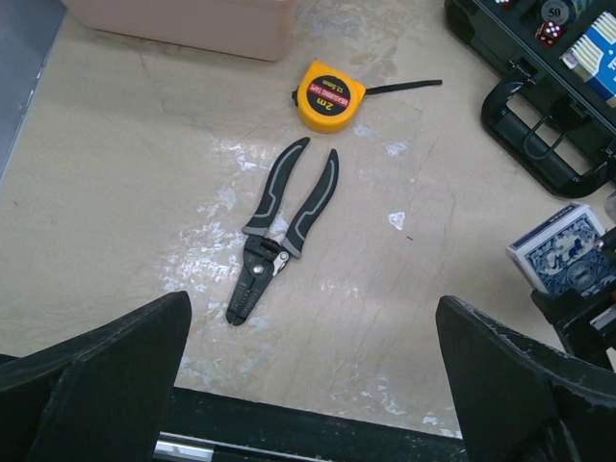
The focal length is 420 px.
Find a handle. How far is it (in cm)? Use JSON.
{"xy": [306, 216], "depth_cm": 36.6}
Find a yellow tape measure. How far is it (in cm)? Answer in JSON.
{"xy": [329, 95], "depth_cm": 37.8}
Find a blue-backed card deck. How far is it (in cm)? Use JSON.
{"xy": [556, 257], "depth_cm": 31.3}
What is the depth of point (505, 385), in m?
0.091
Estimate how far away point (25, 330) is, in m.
0.330
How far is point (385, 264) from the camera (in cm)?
38.0
